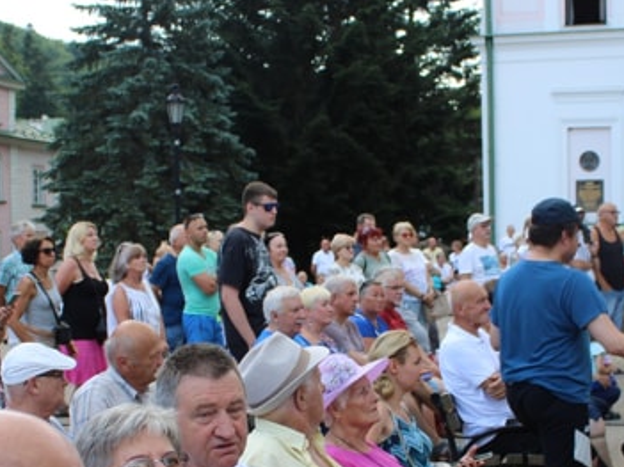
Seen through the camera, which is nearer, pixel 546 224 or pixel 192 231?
pixel 546 224

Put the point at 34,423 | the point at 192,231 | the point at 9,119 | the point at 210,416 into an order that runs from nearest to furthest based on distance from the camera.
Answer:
the point at 34,423, the point at 210,416, the point at 192,231, the point at 9,119

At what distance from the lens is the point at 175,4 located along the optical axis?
113 ft

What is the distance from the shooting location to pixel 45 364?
506 centimetres

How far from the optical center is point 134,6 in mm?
34270

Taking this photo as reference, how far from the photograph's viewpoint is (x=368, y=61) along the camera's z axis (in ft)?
119

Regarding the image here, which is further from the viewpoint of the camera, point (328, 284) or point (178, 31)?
point (178, 31)

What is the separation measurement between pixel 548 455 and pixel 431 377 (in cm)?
288

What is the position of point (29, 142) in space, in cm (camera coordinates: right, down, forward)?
(-1351, -429, 5779)

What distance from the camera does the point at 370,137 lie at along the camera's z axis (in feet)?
121

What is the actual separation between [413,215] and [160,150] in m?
8.91

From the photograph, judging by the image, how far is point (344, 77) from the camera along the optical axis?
36.1m

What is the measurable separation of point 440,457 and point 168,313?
216 inches

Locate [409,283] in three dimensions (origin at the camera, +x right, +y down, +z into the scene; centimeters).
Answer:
(114, 58, 1392)

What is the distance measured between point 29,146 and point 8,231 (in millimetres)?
5055

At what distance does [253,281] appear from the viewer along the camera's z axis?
877 cm

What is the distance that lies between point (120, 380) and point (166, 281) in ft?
22.8

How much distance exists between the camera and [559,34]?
34257mm

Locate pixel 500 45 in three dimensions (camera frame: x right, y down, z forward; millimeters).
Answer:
(5361, -5327, 34527)

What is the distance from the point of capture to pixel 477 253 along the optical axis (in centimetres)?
1660

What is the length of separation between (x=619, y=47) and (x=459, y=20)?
12206 mm

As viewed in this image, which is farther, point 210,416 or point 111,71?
point 111,71

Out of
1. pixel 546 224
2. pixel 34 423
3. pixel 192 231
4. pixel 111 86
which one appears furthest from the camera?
pixel 111 86
